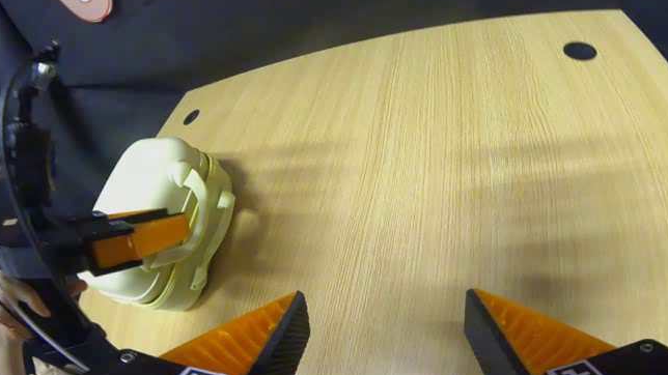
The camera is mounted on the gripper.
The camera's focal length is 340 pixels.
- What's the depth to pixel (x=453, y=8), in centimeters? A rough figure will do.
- 45cm
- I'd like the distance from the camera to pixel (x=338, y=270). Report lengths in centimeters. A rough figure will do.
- 39cm
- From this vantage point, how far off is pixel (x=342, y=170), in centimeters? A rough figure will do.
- 48cm
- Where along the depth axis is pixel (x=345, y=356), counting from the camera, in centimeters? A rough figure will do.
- 32cm
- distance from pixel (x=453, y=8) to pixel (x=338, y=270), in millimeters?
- 489mm
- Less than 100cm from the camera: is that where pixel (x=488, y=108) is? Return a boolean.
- True
